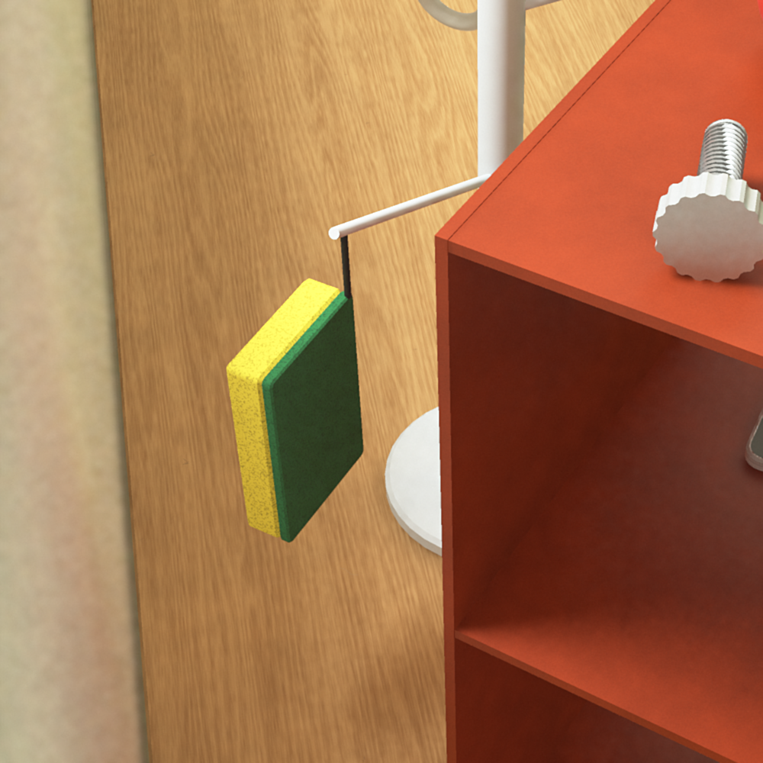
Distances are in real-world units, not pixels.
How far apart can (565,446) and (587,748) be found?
0.248 meters

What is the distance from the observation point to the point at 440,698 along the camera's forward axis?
105.0 centimetres

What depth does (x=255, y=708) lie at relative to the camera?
105.0cm

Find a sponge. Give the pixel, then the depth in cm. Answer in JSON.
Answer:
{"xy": [297, 409], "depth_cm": 87.3}

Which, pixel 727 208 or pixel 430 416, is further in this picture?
pixel 430 416

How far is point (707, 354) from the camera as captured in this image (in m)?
0.919

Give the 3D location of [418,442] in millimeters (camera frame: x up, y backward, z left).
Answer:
(-40, -1180, -24)

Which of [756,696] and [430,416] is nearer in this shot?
[756,696]

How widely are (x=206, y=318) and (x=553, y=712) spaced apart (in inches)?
17.42

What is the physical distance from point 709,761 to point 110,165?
0.697m

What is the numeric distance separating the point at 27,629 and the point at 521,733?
1.344ft

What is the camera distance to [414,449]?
1.175 metres

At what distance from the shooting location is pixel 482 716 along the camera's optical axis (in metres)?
0.878

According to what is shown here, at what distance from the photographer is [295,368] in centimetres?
85.7

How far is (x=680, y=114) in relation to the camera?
694mm

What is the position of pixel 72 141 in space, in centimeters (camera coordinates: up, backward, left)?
(15.4, -116.0, 19.8)

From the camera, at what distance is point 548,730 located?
990mm

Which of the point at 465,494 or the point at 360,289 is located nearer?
the point at 465,494
